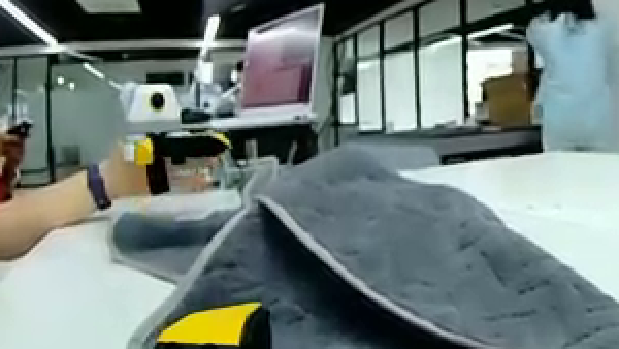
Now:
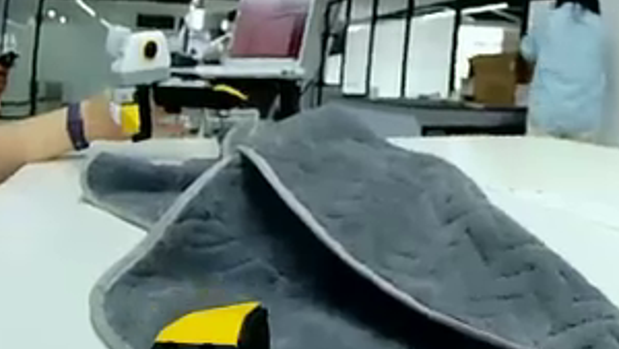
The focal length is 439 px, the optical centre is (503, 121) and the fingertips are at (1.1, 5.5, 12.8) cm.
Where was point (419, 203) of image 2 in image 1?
[434, 231]
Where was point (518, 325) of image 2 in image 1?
[534, 339]
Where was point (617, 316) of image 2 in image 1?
out of view
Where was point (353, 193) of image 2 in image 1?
[369, 228]
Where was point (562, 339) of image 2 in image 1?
out of view
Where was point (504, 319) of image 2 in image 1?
[520, 335]
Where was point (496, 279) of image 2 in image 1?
[512, 298]
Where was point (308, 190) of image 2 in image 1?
[325, 230]
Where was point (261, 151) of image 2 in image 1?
[276, 197]
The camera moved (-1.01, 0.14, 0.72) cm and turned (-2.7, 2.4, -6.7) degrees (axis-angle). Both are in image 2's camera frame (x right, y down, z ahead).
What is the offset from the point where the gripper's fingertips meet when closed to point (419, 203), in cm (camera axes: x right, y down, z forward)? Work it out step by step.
In image 1: (434, 231)
Lens distortion: too large to triangulate
Depth ~ 24.5 cm
Right of the camera ~ -4.8 cm
Down from the camera ~ 4.7 cm
Offset = (right, down, depth) - fingertips = (-4.8, 4.7, 24.5) - (1.1, 5.5, 12.8) = (-5.9, -0.8, 11.7) cm
Would closing now pinch that exact spot? no
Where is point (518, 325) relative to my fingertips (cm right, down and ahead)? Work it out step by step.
In image 1: (534, 339)
Lens distortion: significant, but it mostly cancels in the depth
With the camera's turn undone = (534, 339) rotated by (2.7, -2.4, 6.7) degrees = (491, 315)
Shift in x = 491 - 518 = -27 px
Pixels from centre = 491 - 503 = -12 px
Depth = (focal length * move right - pixels from centre * move ahead) / shift = (439 * (-1.01) - (-12) * 0.72) / (-27) = (-443.39 - (-8.64)) / (-27) = -434.75 / (-27) = 16.1 cm
Right of the camera ~ 0.6 cm
Down from the camera ~ 8.1 cm
Offset = (right, down, depth) - fingertips = (0.6, 8.1, 16.1) - (1.1, 5.5, 12.8) = (-0.5, 2.6, 3.3) cm
Would closing now pinch that exact spot? no
